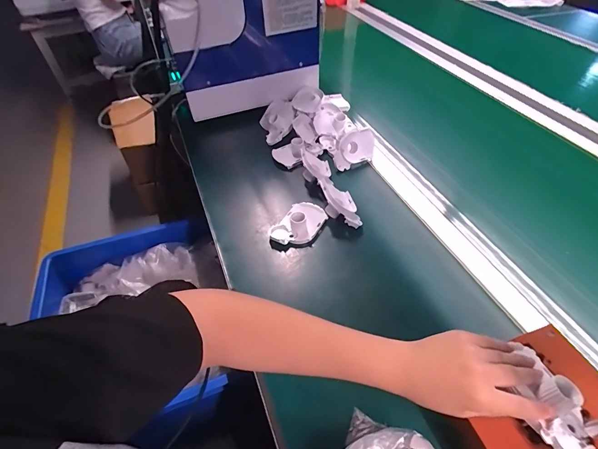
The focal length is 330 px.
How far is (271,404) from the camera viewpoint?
36.9 cm

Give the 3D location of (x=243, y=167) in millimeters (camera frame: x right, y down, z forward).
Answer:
(-119, -122, 718)

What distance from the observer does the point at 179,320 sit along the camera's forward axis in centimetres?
29.1

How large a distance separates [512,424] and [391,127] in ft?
4.502

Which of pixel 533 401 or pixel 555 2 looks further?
pixel 555 2

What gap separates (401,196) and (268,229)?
10.67 inches

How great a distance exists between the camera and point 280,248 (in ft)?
1.824

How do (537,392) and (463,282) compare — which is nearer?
(537,392)

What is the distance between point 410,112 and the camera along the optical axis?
1440 millimetres

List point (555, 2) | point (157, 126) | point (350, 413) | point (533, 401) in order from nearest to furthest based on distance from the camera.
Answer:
point (533, 401), point (350, 413), point (157, 126), point (555, 2)

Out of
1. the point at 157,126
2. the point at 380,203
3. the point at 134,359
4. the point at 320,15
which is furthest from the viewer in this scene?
the point at 157,126

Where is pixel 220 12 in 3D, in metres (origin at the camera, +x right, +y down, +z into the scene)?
(-0.149, -0.399, 0.628)

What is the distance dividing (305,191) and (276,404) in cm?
38.6

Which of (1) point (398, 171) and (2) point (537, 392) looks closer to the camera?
(2) point (537, 392)

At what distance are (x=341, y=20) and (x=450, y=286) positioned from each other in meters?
1.194

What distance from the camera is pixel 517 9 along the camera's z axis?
4.086ft

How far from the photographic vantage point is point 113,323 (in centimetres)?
25.6

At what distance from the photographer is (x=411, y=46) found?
4.126 ft

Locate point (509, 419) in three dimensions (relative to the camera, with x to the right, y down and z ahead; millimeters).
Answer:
(200, 185, 316)

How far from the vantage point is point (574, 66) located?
4.985 ft

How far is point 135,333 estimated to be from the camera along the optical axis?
0.263 metres

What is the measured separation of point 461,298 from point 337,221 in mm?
227

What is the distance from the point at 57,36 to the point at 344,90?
4.731 feet
